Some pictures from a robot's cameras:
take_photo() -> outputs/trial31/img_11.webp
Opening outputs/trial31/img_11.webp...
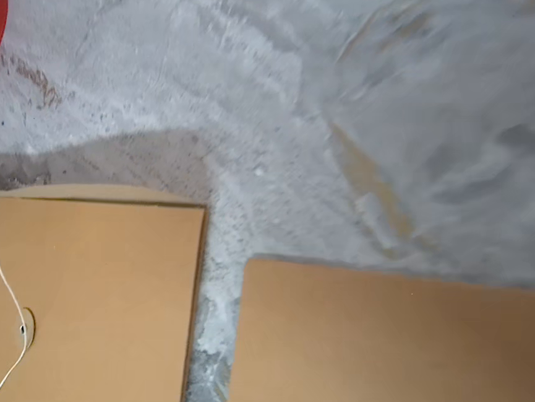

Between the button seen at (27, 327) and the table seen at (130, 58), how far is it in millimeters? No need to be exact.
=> 166 millimeters.
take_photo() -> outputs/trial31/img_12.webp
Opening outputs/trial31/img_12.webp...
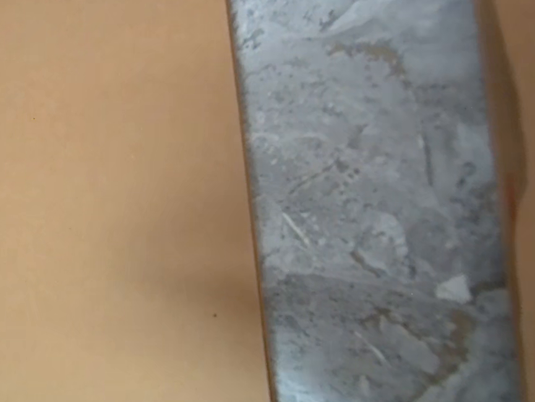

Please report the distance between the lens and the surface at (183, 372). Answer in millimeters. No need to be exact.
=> 133 millimeters.
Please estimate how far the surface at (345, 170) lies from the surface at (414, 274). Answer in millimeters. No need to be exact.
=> 28 millimeters.
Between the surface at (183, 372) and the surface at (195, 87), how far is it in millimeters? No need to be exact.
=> 85 millimeters.
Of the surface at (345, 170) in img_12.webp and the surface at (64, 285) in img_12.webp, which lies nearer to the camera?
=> The surface at (345, 170) in img_12.webp.
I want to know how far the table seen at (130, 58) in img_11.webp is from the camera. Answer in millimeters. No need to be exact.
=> 229 millimeters.
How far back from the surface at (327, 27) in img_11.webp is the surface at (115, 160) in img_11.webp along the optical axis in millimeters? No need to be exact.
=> 38 millimeters.
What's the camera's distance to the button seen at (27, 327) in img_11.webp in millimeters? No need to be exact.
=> 225 millimeters.
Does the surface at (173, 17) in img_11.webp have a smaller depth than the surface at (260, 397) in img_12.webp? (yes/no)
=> No.
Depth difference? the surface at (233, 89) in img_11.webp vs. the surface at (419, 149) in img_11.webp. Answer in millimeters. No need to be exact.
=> 34 millimeters.
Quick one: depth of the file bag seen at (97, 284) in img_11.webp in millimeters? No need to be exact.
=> 209 millimeters.
